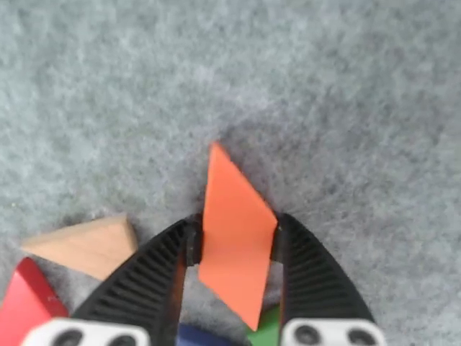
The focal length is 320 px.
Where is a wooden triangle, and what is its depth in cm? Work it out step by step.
Position in the image: (83, 245)
Opposite edges: (74, 225), (86, 274)
Apparent span = sqrt((86 - 74)**2 + (274 - 225)**2) = 50 px
Actual span ~ 1.8 cm
Distance from the camera = focal length * actual span / apparent span = 320 * 1.8 / 50 = 11.5 cm
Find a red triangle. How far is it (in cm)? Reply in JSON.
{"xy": [21, 302], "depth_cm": 11.4}
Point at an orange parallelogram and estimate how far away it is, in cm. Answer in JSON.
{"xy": [235, 230], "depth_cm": 11.1}
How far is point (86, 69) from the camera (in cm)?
9.7
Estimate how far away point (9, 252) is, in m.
0.118
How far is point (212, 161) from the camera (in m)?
0.100
